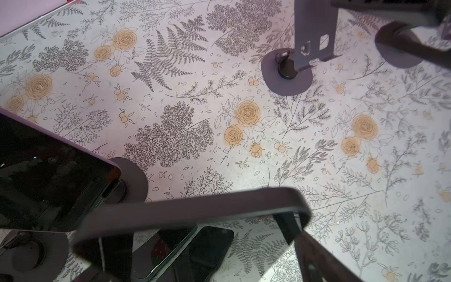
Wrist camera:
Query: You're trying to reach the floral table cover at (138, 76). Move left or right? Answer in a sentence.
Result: With the gripper as reference, the floral table cover at (138, 76) sits to the left.
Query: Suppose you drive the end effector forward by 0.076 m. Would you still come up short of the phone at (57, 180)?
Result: No
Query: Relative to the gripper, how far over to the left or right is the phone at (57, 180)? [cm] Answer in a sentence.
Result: The arm's lateral step to align the jaws with the phone at (57, 180) is 12.9 cm left.
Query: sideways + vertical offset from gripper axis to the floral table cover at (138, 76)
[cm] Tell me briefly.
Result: Shift 12.6 cm left and 6.9 cm up.
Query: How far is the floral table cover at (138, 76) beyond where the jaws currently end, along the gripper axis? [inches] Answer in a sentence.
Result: The remaining forward travel before the fingers are even with the floral table cover at (138, 76) is 8.5 in.
